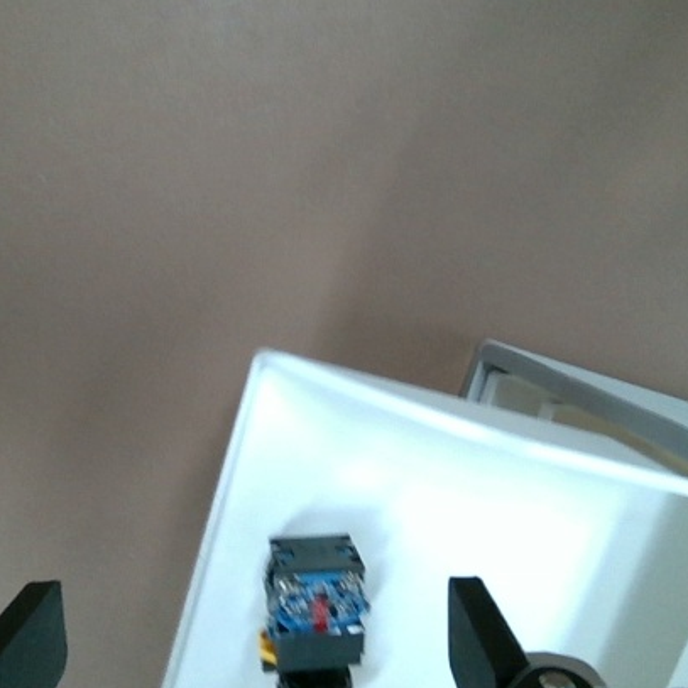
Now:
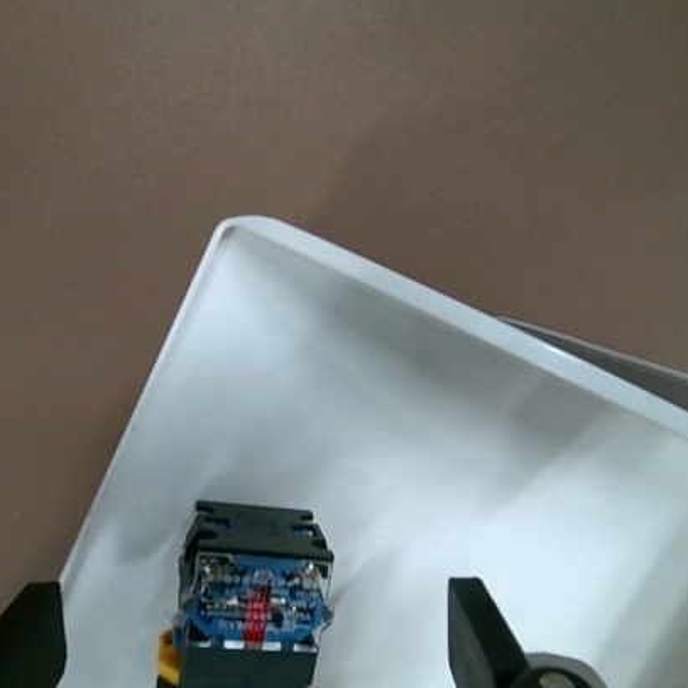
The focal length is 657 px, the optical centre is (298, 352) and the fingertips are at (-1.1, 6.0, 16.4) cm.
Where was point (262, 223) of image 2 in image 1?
[286, 360]
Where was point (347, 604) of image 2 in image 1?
[385, 594]
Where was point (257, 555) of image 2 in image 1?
[314, 572]
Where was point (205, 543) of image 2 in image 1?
[278, 568]
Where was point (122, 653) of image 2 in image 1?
[235, 647]
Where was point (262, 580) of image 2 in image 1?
[320, 588]
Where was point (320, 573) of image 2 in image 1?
[359, 577]
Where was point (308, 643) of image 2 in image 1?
[358, 625]
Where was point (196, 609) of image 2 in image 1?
[280, 613]
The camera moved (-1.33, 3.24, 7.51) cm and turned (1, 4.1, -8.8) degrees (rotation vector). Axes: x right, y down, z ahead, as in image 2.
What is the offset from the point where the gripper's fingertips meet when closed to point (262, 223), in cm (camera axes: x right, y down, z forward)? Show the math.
Same point in image 1: (286, 360)
Lens distortion: small
Corrected for the turn = (286, 360) rotated by (-1, -4.1, 8.8) degrees = (237, 366)
Parallax in y = 366 - 223 = 143 px
Pixels from centre = 366 - 352 = 14 px
Depth = (focal length × move down - pixels from centre × move ahead) / parallax = (657 × 3.24 - 14 × 7.51) / 143 = (2128.68 - 105.14) / 143 = 2023.54 / 143 = 14.2 cm
Right of the camera = (x - centre x) × depth / focal length = (262 - 298) × 14.2 / 657 = -0.8 cm
Down from the camera = (y - centre y) × depth / focal length = (223 - 352) × 14.2 / 657 = -2.8 cm
Offset = (right, down, depth) - fingertips = (-0.8, -2.8, 14.2) - (-1.1, 6.0, 16.4) = (0.3, -8.8, -2.2) cm
Would closing now pinch that exact spot? no
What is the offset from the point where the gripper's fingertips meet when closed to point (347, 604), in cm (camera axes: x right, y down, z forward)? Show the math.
Same point in image 1: (385, 594)
Lens distortion: small
Corrected for the turn = (385, 594) rotated by (-1, -4.1, 8.8) degrees = (299, 613)
Parallax in x = 299 - 347 = -48 px
Pixels from centre = 299 - 298 = 1 px
Depth = (focal length × move right - pixels from centre × move ahead) / parallax = (657 × (-1.33) - 1 × 7.51) / (-48) = (-873.81 - 7.51) / (-48) = -881.32 / (-48) = 18.4 cm
Right of the camera = (x - centre x) × depth / focal length = (347 - 298) × 18.4 / 657 = 1.4 cm
Down from the camera = (y - centre y) × depth / focal length = (604 - 352) × 18.4 / 657 = 7.1 cm
Offset = (right, down, depth) - fingertips = (1.4, 7.1, 18.4) - (-1.1, 6.0, 16.4) = (2.5, 1.1, 2.0) cm
Would closing now pinch that exact spot? no
